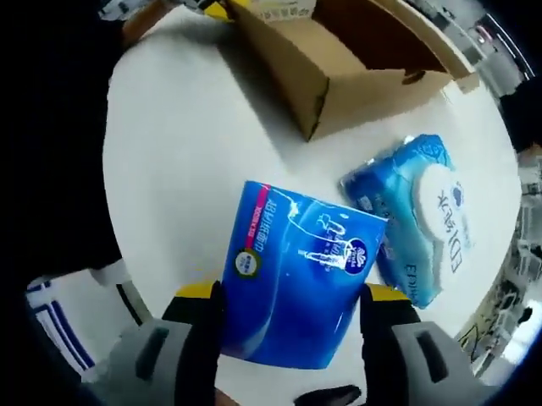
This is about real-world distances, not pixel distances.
Q1. distance between the spot at 328,348 and the spot at 301,292?
A1. 48mm

Q2. please estimate depth for the spot at 301,292
A2. 83mm

Q3. What depth does the camera see the spot at 351,63 at?
A3. 159mm

Q4. What distance separates the spot at 281,322 from the camera?
A4. 84mm

Q5. Estimate the distance that separates the spot at 328,218 and the spot at 351,63.
A5. 211mm

Q6. The spot at 328,218 is how far from the camera?
A6. 83mm

